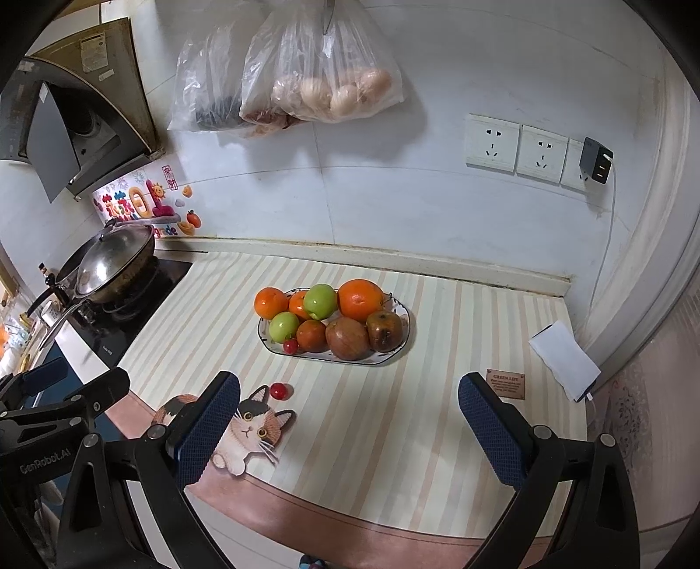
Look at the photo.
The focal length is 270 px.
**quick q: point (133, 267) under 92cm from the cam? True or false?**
true

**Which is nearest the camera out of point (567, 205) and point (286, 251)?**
point (567, 205)

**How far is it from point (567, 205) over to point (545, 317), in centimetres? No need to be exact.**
approx. 23cm

